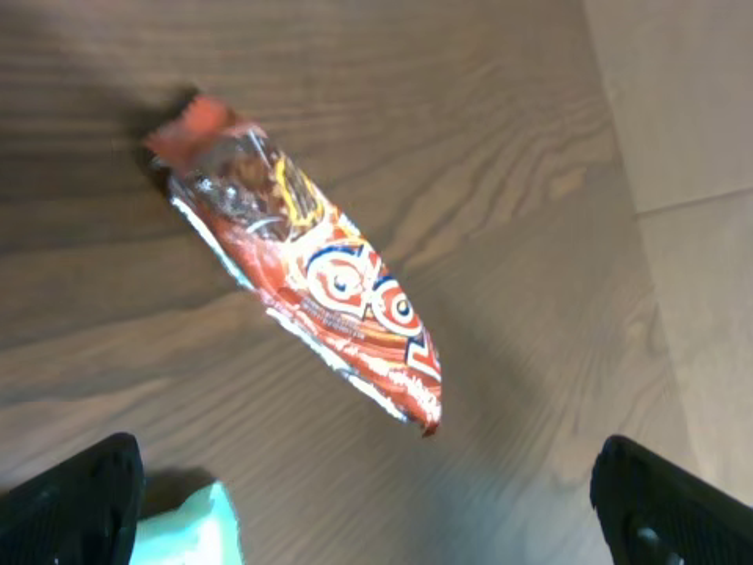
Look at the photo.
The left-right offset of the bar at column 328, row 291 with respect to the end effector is 0.5 inches left.
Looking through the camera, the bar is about 7.9 inches away.
